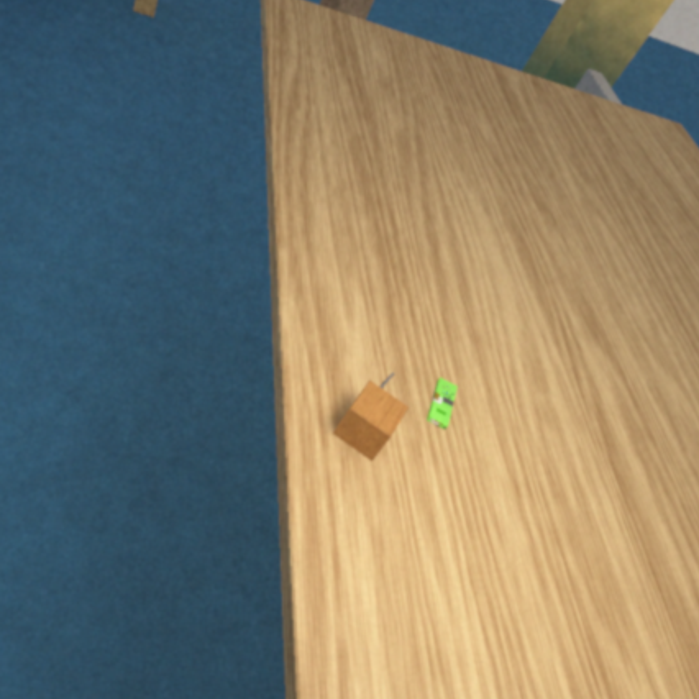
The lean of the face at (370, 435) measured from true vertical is 1 deg.
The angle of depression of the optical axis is 44 deg.
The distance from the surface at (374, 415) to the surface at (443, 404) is 12.9 cm.
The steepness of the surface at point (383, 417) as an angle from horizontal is 1 deg.
